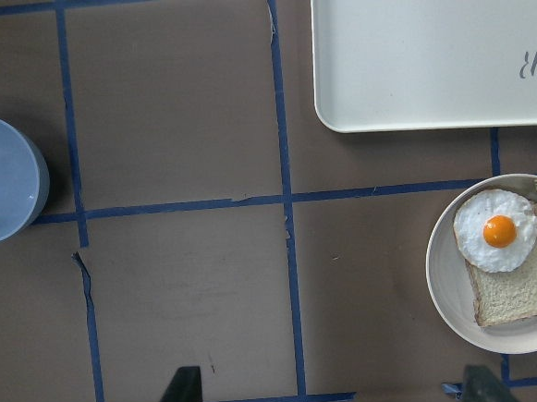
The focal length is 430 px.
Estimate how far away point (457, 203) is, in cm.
47.0
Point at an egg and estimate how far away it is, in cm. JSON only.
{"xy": [494, 224], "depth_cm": 45.5}
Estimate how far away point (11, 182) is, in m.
0.484
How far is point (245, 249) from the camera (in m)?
0.495
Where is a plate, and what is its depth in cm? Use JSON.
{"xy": [536, 333], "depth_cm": 48.2}
